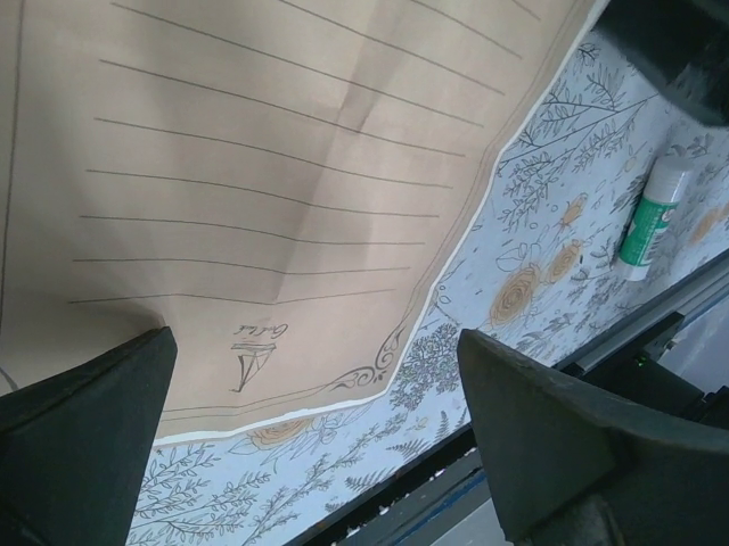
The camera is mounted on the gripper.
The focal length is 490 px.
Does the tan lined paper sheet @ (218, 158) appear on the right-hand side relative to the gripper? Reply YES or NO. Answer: NO
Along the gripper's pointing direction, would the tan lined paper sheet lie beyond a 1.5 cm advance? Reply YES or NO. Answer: YES
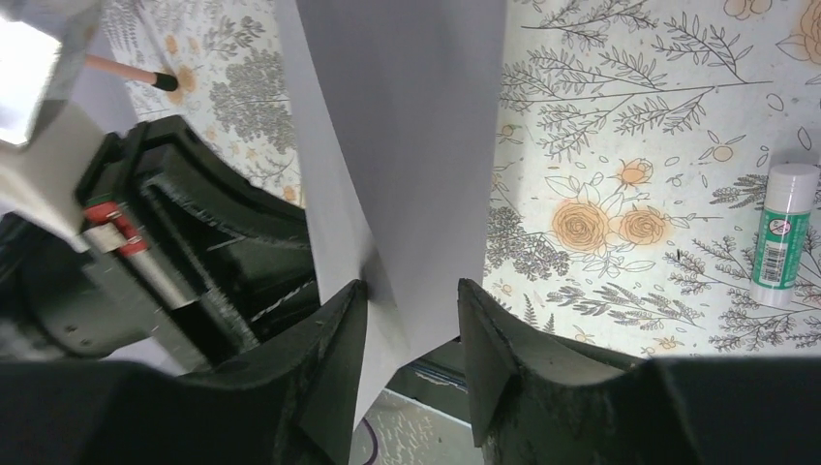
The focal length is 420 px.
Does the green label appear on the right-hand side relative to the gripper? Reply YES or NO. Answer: YES
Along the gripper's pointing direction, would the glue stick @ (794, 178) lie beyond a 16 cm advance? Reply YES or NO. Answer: NO
